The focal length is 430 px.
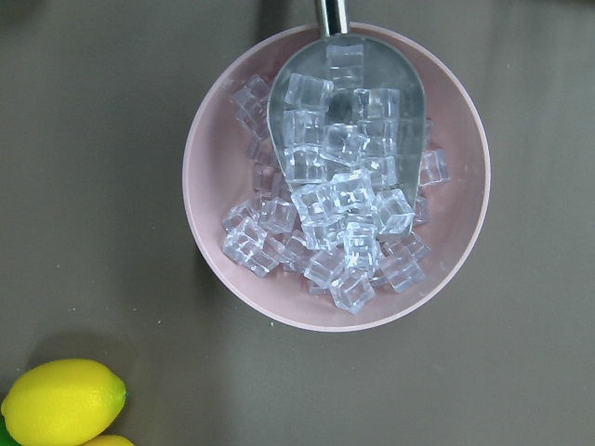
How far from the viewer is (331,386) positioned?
0.39m

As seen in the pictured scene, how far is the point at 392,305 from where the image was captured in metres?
0.30

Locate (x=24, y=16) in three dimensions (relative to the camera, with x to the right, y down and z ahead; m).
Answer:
(-0.223, -0.167, 0.347)

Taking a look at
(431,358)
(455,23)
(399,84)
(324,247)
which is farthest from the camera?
(431,358)

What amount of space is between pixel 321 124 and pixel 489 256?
211 mm

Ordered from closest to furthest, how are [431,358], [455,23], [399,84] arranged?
[399,84] → [455,23] → [431,358]

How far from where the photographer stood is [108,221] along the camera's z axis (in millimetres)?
366

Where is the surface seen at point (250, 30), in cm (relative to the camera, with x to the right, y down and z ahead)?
(-4.0, -16.0, 35.8)

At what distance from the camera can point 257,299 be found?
0.947 ft

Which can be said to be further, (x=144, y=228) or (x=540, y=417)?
(x=540, y=417)

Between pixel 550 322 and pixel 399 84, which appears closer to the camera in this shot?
pixel 399 84

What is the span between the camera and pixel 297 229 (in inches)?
12.52

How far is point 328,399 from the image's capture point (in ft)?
1.28

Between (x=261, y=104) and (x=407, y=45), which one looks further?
(x=261, y=104)

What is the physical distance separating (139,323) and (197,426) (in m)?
0.11

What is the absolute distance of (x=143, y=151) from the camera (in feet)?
1.19

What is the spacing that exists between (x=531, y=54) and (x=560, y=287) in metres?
0.21

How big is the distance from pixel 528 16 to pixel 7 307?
0.51 metres

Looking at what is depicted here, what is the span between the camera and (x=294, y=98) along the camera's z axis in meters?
0.28

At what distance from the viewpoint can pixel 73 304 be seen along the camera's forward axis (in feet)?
1.21

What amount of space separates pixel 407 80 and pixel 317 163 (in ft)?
0.25

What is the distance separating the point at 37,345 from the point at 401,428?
0.33m

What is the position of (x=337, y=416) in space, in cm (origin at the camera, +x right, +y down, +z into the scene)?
(3.5, 17.9, 39.3)
